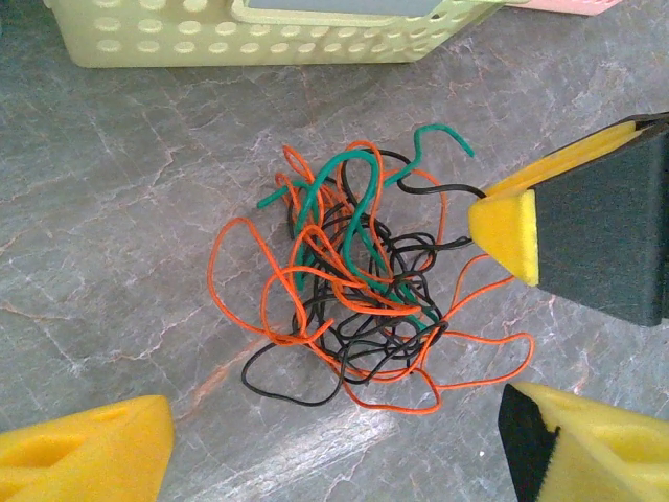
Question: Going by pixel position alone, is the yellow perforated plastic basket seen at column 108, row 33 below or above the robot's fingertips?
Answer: Above.

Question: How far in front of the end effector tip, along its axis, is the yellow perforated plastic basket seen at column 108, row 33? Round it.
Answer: Approximately 10cm.

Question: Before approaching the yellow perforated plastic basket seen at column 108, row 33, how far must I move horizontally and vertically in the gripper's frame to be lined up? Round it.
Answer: 9cm left, 8cm up.

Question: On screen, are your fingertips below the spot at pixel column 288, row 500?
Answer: No.

